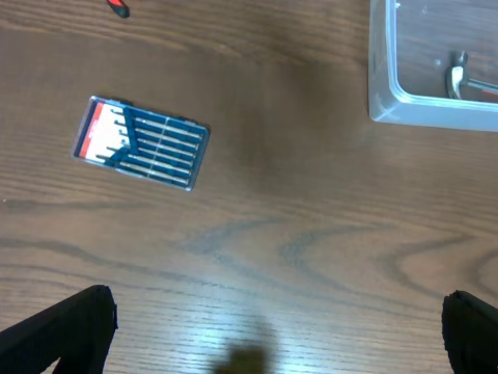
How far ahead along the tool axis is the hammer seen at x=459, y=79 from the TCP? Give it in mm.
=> 341 millimeters.
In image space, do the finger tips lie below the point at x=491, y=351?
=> No.
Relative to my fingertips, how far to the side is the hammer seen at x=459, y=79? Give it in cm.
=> Right: 21.0 centimeters.
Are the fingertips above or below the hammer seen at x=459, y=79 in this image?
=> Below.
